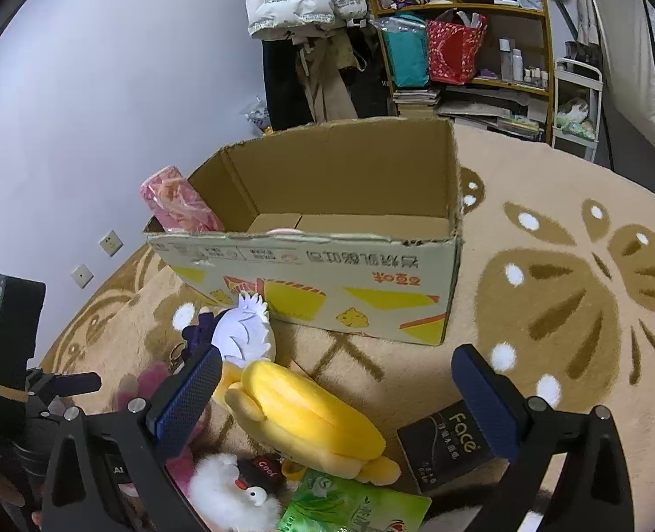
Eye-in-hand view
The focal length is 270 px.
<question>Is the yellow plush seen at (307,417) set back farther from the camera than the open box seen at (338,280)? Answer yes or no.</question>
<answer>no</answer>
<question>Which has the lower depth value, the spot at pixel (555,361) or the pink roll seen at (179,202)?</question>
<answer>The spot at pixel (555,361) is in front.</answer>
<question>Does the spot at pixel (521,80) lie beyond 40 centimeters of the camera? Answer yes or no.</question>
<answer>yes</answer>
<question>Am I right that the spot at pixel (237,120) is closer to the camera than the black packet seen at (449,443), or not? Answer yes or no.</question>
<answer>no</answer>
